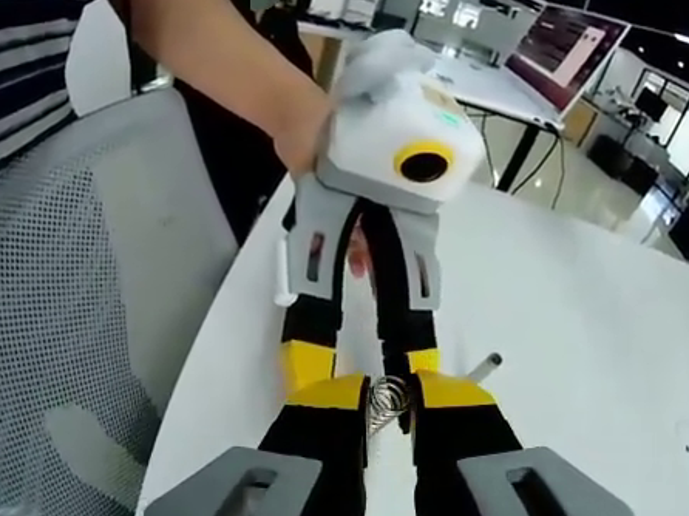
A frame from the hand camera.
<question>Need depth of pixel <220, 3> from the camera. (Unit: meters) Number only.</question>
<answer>0.189</answer>
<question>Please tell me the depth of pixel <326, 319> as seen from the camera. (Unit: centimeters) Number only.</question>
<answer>15.3</answer>
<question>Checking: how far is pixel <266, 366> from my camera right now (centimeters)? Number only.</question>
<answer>24.4</answer>
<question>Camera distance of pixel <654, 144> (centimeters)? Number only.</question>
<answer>300.0</answer>
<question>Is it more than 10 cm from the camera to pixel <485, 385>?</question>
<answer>yes</answer>
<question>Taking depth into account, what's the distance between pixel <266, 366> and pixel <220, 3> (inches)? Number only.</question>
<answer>11.5</answer>
